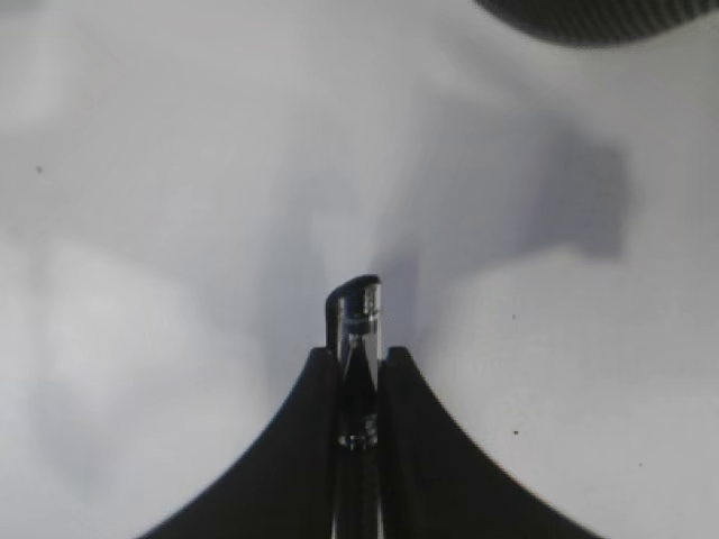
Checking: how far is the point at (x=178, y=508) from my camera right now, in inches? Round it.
6 inches

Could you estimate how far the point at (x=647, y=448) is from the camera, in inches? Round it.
6 inches

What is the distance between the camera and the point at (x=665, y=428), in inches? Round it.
5 inches

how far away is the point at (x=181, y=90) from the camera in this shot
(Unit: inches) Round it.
5 inches

